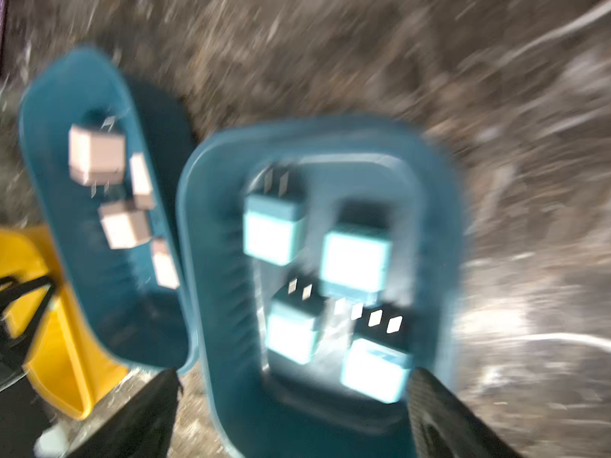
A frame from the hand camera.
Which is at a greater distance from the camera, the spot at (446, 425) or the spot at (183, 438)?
The spot at (183, 438).
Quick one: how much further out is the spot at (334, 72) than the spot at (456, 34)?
2.6 cm.
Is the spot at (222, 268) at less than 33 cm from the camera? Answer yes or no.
Yes.
